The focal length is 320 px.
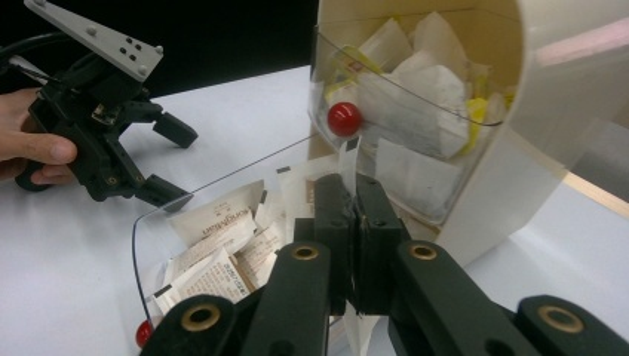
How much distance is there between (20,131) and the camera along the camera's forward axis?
235mm

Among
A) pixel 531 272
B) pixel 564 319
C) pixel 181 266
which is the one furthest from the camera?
pixel 531 272

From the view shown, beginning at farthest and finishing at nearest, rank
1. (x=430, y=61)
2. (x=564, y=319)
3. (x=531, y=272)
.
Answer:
(x=531, y=272) > (x=430, y=61) > (x=564, y=319)

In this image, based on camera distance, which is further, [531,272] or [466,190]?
[531,272]

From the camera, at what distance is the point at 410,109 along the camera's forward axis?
0.445ft

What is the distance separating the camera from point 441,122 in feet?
0.418

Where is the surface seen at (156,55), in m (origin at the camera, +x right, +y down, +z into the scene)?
(-0.122, -0.095, 0.249)

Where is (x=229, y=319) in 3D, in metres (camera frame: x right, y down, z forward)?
(-0.014, 0.024, 0.055)

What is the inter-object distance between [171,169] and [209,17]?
0.260m

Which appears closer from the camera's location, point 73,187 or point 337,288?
point 337,288

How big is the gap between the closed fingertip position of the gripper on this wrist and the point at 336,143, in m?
0.083

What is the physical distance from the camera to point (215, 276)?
0.174 meters

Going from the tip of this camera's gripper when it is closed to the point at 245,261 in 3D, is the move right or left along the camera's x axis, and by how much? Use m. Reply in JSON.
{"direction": "left", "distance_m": 0.052}

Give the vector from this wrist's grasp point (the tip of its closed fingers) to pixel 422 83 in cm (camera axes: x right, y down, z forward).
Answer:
(3.5, -4.5, 1.9)

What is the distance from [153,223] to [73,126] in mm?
89

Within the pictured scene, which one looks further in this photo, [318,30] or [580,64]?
[318,30]

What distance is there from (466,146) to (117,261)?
0.248 metres

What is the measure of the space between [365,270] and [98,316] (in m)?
0.214

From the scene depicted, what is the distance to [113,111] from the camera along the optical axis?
0.253m

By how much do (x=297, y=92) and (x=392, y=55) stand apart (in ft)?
0.897

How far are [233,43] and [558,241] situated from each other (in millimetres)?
477

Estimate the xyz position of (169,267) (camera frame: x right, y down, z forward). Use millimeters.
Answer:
(-98, 61, 218)

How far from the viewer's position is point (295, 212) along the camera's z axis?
0.210 metres

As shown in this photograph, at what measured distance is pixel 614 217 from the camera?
12.90 inches

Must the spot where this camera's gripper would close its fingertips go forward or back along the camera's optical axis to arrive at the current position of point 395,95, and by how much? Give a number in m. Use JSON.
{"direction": "forward", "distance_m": 0.028}

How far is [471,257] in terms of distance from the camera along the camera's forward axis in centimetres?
23.5

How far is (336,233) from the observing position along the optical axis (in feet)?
0.257
